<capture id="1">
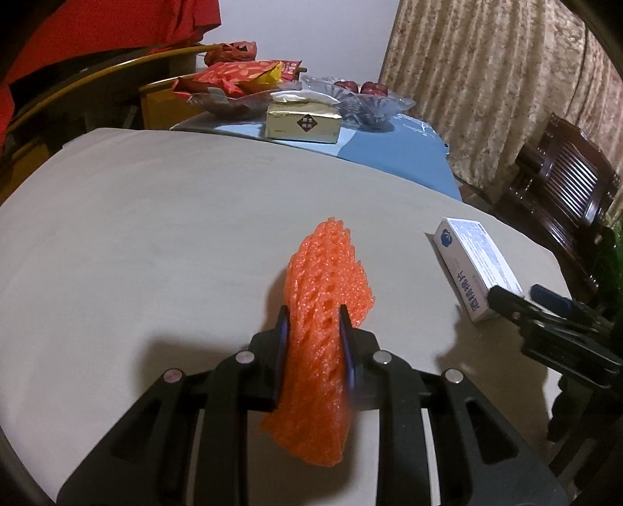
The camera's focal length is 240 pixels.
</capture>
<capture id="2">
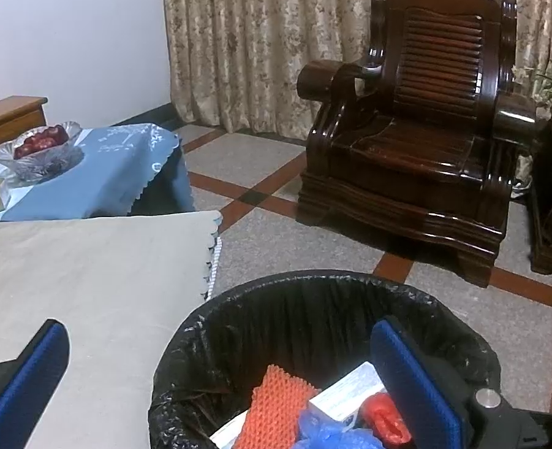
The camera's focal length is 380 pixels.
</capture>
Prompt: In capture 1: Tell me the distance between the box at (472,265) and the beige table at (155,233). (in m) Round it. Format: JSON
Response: {"estimate_m": 0.29}

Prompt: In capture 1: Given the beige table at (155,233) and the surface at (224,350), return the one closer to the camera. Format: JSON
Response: {"estimate": "surface at (224,350)"}

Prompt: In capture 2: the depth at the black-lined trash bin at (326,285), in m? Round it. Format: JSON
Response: {"estimate_m": 0.49}

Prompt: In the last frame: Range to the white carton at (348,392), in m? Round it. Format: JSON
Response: {"estimate_m": 0.42}

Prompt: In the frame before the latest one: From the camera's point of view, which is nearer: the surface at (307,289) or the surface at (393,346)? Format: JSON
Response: {"estimate": "surface at (307,289)"}

